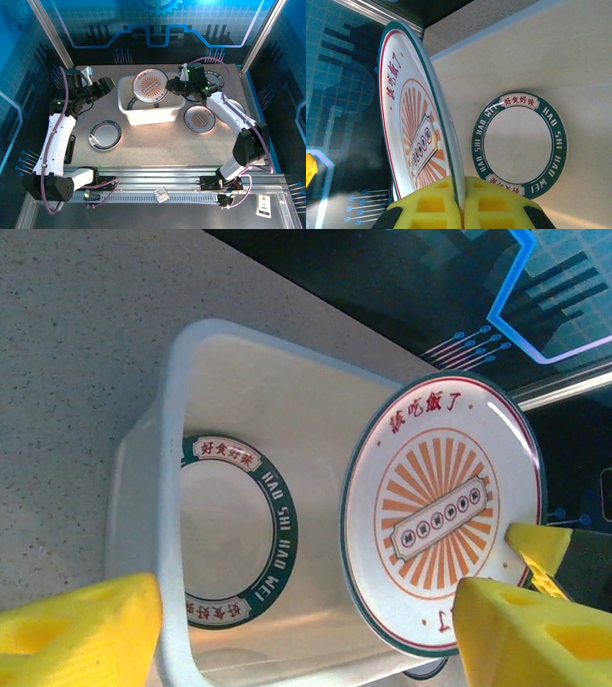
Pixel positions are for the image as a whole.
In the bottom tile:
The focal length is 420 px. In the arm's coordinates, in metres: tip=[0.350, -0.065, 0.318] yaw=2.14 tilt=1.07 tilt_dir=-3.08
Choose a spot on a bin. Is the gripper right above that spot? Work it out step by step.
Bin: at (171, 446)
Spot straight below the gripper: (35, 610)
Gap right in the image: about 0.016 m
Gap up in the image: about 0.080 m
Image right, in the arm's axes = (cos(yaw), sin(yaw)) = (cos(2.14), sin(2.14)) = (-0.539, 0.842)
Image up, in the arm's axes = (-sin(yaw), cos(yaw)) = (-0.842, -0.539)
Move = gap right * image right + gap up * image up = 0.016 * (-0.539, 0.842) + 0.080 * (-0.842, -0.539) = (-0.076, -0.030) m
New position = tip + move = (0.350, -0.065) + (-0.076, -0.030) = (0.274, -0.095) m
Length of the move = sqrt((-0.076)^2 + (-0.030)^2) = 0.082 m
Lined up (within 0.02 m)? 0.082 >= 0.02, so no
